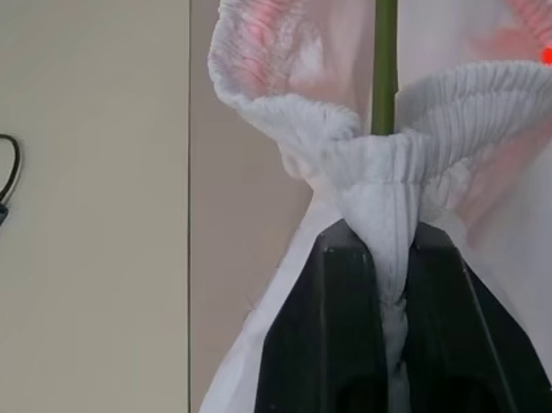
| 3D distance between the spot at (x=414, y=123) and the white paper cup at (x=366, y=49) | Not found. |
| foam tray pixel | Not in the image. |
